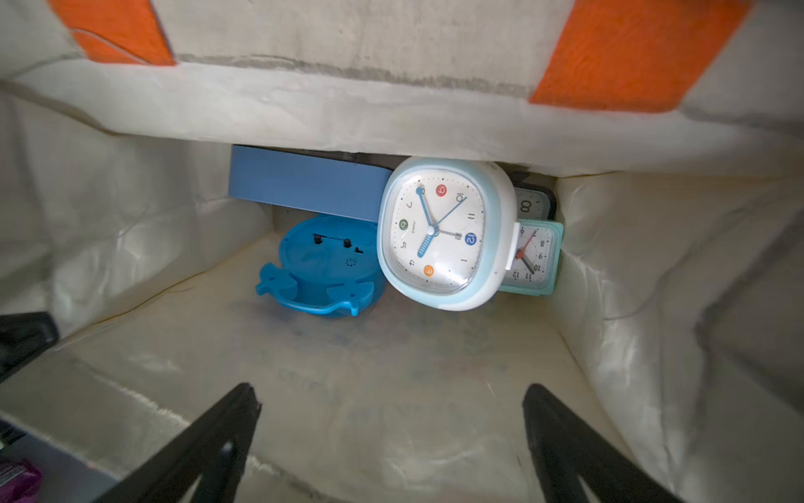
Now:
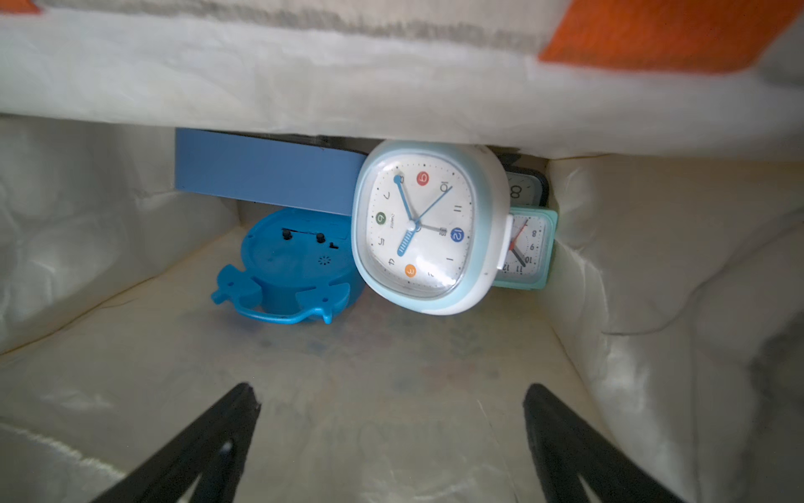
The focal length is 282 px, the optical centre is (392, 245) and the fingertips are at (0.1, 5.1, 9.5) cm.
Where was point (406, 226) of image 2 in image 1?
[426, 231]
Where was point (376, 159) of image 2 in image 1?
[401, 173]
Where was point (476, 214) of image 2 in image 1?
[487, 221]
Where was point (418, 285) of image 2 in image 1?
[435, 283]
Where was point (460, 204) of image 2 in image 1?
[473, 212]
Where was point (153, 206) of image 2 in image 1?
[208, 210]
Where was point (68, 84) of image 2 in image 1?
[180, 113]
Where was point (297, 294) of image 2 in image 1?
[327, 289]
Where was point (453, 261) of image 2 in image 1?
[467, 262]
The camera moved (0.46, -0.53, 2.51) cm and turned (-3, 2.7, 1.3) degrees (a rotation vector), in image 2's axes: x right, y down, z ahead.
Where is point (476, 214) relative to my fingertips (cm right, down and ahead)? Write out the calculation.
In image 1: (487, 221)
Lens distortion: small
With the camera's turn undone = (487, 221) rotated by (3, -2.7, -1.3) degrees = (472, 205)
Disparity in y = 205 - 214 = -9 px, too small to triangulate
Depth ≈ 15.7 cm
Right of the camera = (x - centre x) · depth / focal length = (476 - 392) · 15.7 / 282 = 4.7 cm
Down from the camera = (y - centre y) · depth / focal length = (214 - 245) · 15.7 / 282 = -1.7 cm
From the fingertips = (right, down, depth) - fingertips = (4.7, -1.7, 15.7) - (0.1, 5.1, 9.5) = (4.6, -6.8, 6.2) cm
Between the fingers? no
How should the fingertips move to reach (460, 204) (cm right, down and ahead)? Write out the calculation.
In image 1: (473, 212)
Lens distortion: small
With the camera's turn undone = (473, 212) rotated by (3, -2.7, -1.3) degrees = (458, 196)
Disparity in y = 196 - 204 = -8 px, too small to triangulate
Depth ≈ 16.2 cm
Right of the camera ≈ 3.9 cm
Down from the camera ≈ -2.2 cm
From the fingertips = (right, down, depth) - fingertips = (3.9, -2.2, 16.2) - (0.1, 5.1, 9.5) = (3.8, -7.3, 6.7) cm
Between the fingers? no
